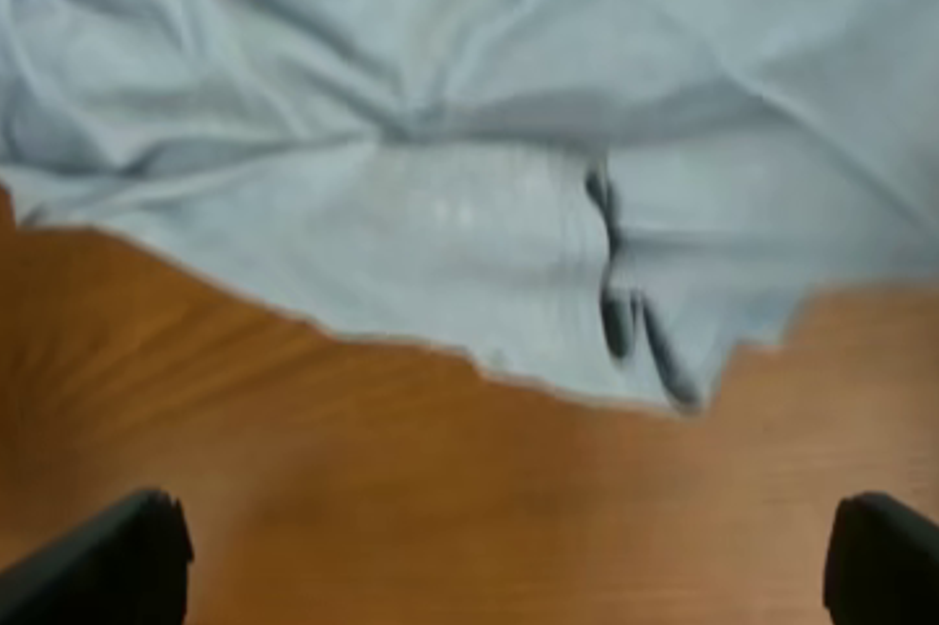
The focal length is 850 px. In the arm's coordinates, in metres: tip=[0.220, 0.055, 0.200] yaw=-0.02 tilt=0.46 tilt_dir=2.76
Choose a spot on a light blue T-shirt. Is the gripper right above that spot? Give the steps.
Light blue T-shirt: at (551, 60)
Going straight down, the gripper lands at: (774, 179)
Error right in the picture ≈ -0.081 m
Error up in the picture ≈ 0.035 m
Picture right, in the arm's axes = (cos(yaw), sin(yaw)) = (cos(-0.02), sin(-0.02)) = (1.000, -0.020)
Picture up, in the arm's axes = (-sin(yaw), cos(yaw)) = (0.020, 1.000)
Move = error right · picture right + error up · picture up = -0.081 · (1.000, -0.020) + 0.035 · (0.020, 1.000) = (-0.080, 0.037) m
Target = tip + move = (0.220, 0.055) + (-0.080, 0.037) = (0.140, 0.092) m
Distance to move = √((-0.080)² + 0.037²) = 0.088 m
Lined up (within 0.02 m)? 0.088 ≥ 0.02, so no
